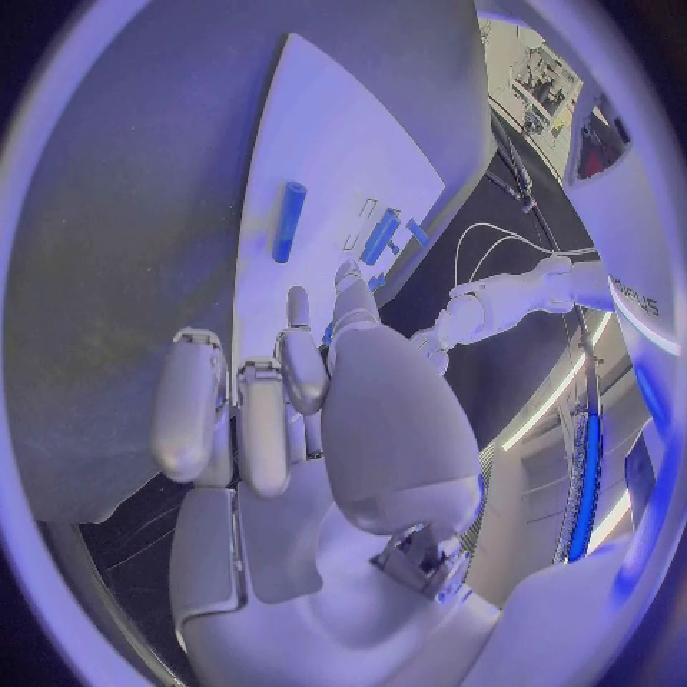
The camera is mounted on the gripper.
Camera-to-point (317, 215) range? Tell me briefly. 15.2 cm or so.
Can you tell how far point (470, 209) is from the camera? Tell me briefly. Around 56.8 cm.
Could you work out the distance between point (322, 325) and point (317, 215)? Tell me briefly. 22.5 cm or so.
